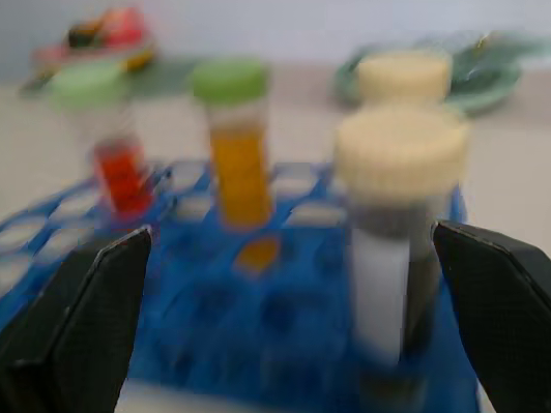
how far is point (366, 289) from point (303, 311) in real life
around 0.043 m
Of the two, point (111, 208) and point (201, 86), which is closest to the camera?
point (201, 86)
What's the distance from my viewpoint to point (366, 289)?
around 0.120 m
